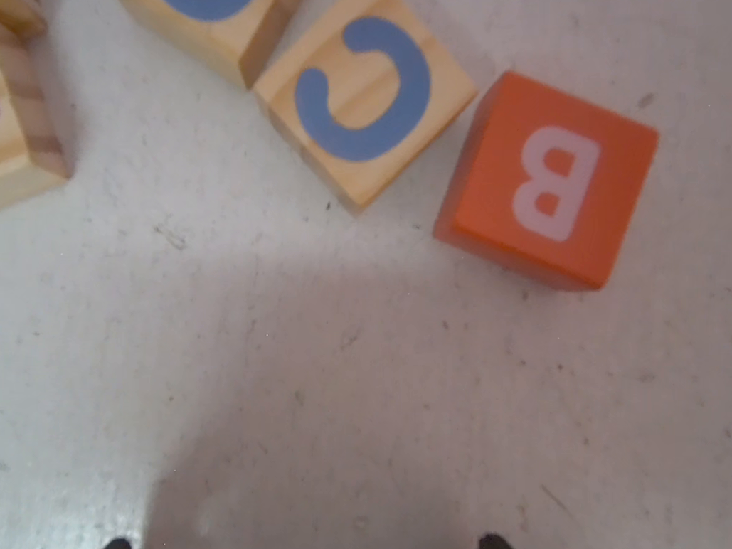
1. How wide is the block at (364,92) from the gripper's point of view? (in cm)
3 cm
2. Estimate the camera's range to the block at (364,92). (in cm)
9 cm
